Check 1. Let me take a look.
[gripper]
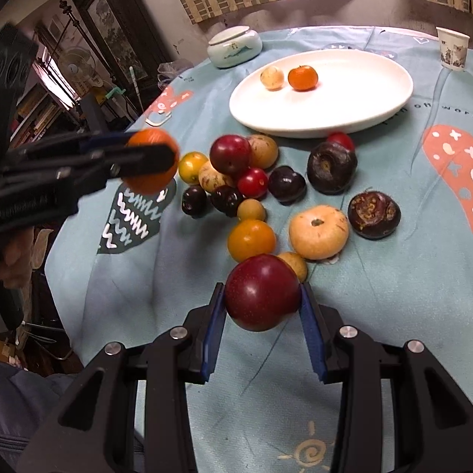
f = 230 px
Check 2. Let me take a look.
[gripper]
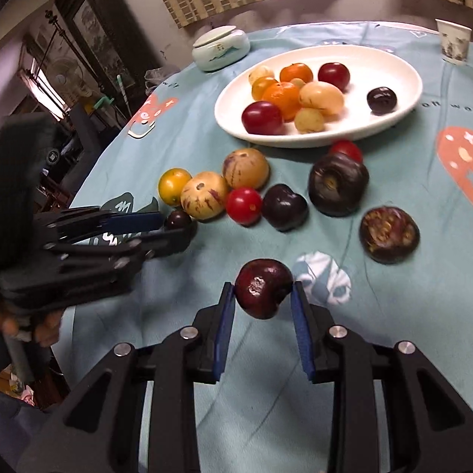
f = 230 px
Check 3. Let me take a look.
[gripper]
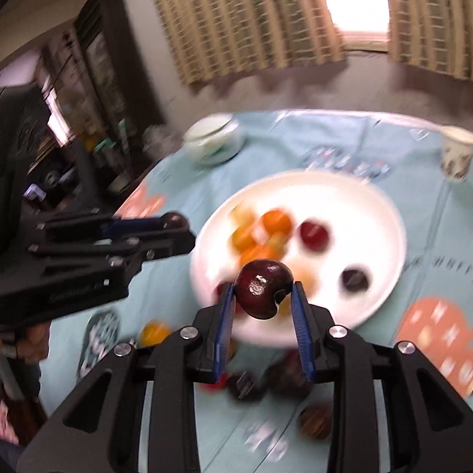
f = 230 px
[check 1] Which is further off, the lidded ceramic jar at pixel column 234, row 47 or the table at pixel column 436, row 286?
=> the lidded ceramic jar
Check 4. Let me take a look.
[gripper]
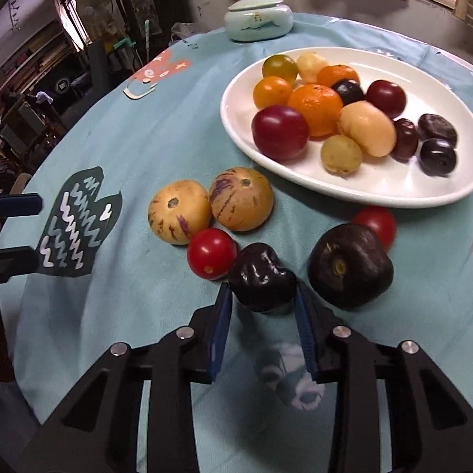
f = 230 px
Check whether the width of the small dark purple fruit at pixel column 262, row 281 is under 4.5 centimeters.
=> Yes.
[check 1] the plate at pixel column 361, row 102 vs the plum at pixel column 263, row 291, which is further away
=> My answer is the plate.
